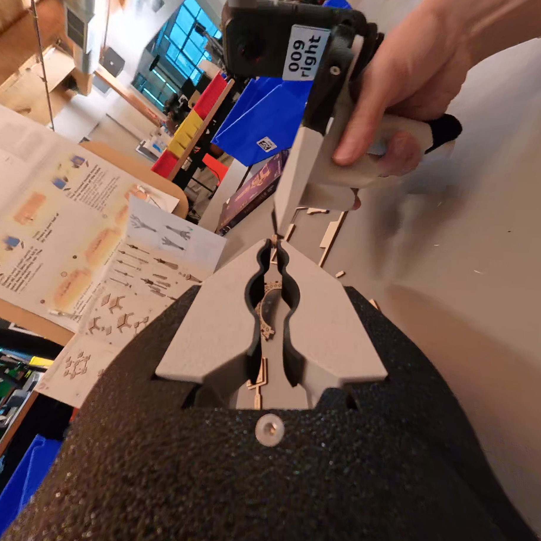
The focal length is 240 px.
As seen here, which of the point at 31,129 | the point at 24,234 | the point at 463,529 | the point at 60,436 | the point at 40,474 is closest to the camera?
the point at 463,529

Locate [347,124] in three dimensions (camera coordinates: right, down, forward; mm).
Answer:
(49, -94, 151)

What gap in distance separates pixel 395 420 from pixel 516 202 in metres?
0.183

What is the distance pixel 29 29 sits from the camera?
381.7 cm

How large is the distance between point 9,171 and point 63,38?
22.686 feet

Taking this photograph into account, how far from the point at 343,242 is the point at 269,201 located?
0.700 feet

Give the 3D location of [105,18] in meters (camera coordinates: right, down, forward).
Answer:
(-2.839, -4.344, 4.051)

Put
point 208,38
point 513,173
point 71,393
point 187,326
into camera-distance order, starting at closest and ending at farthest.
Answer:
point 187,326
point 513,173
point 71,393
point 208,38

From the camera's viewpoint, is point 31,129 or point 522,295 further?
point 31,129

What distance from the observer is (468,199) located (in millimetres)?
178

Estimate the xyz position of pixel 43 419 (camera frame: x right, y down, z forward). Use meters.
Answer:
(-1.284, 0.840, 1.367)

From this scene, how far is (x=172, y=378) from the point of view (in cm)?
6.4

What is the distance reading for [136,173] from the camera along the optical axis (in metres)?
0.456

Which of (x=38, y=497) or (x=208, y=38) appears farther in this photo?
(x=208, y=38)

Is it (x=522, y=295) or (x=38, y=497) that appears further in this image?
(x=522, y=295)

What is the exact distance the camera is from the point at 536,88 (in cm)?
18.0

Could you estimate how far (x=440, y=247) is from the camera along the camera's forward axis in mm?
176

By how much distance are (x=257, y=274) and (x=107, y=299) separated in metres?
0.400

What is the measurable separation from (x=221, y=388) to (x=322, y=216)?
0.260m

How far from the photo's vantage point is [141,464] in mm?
46

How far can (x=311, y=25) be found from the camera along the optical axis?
17.5cm

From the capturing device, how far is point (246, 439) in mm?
49

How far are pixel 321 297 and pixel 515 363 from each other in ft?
0.383
